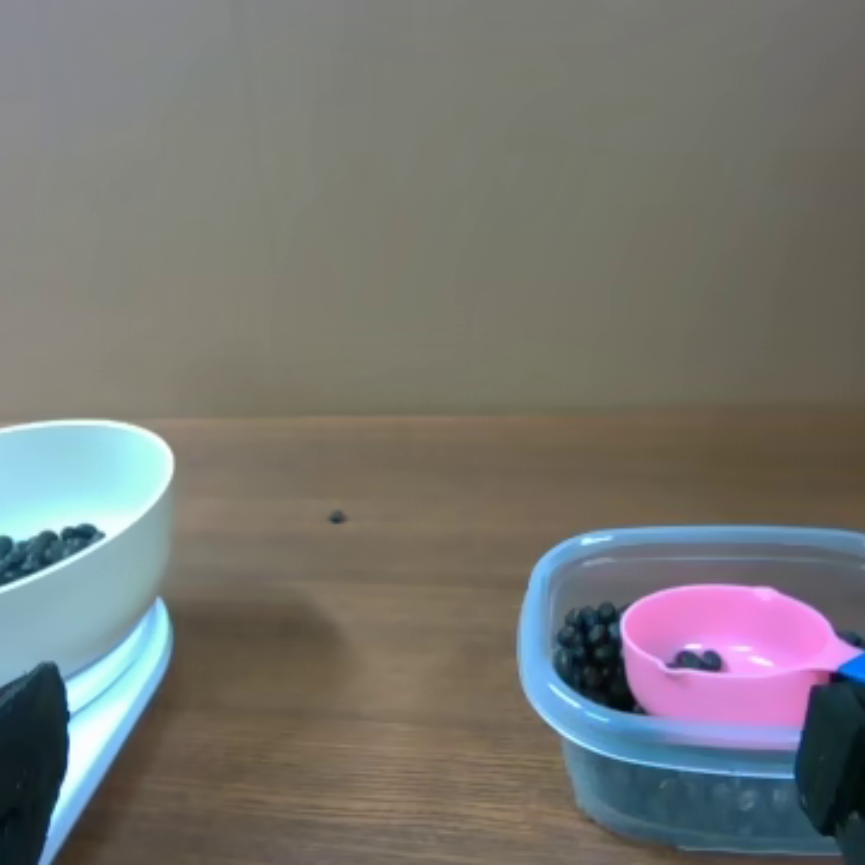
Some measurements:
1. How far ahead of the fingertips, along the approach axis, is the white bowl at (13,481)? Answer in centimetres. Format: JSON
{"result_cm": 28.2}
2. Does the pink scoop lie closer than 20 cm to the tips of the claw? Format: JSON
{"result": false}
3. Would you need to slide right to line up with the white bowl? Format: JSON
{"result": false}
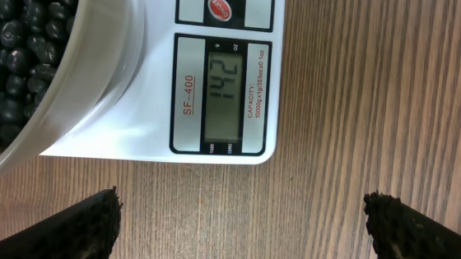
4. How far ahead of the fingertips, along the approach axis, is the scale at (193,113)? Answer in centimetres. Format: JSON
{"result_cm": 6.6}
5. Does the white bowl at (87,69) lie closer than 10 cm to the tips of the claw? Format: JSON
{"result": true}
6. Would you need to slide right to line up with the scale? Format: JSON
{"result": false}
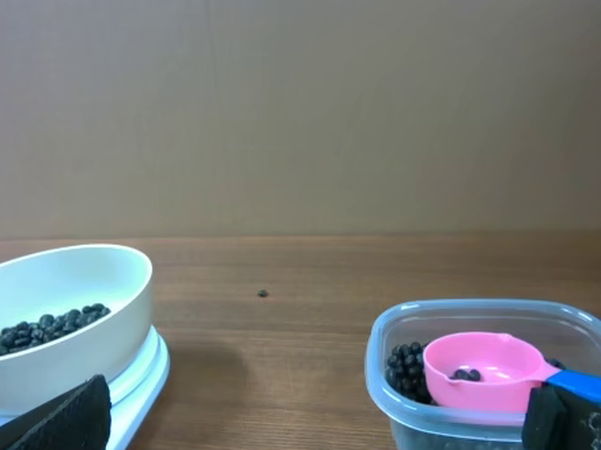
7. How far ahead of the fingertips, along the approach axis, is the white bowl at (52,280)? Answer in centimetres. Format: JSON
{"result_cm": 27.6}
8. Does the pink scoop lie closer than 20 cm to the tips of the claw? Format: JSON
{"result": false}
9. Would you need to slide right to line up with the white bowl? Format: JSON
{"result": false}
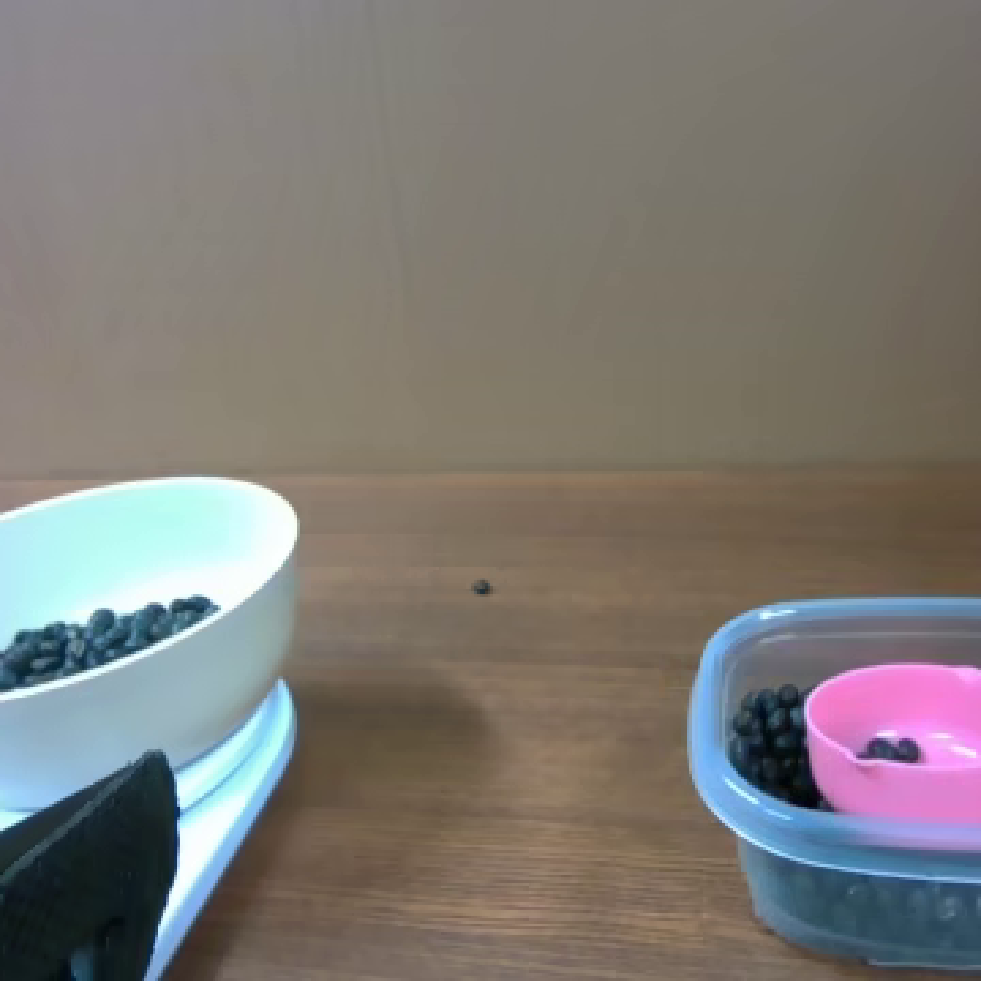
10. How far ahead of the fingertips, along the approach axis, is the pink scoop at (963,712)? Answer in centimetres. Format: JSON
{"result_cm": 17.4}
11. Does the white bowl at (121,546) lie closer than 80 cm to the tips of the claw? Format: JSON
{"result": true}
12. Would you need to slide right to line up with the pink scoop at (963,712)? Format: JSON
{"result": true}
